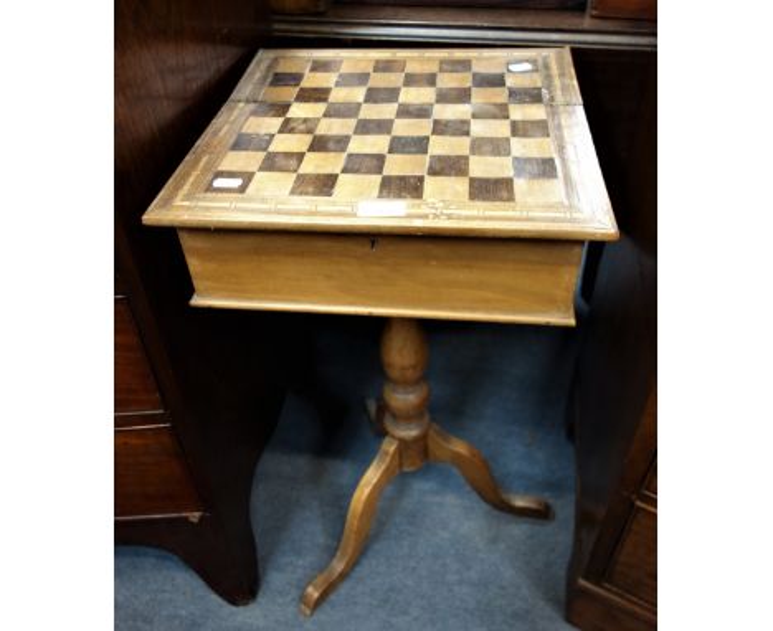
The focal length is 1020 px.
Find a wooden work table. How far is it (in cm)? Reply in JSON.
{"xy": [397, 217], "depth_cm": 112.2}
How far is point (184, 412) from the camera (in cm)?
136.5
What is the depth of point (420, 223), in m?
1.111
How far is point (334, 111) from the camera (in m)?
1.338
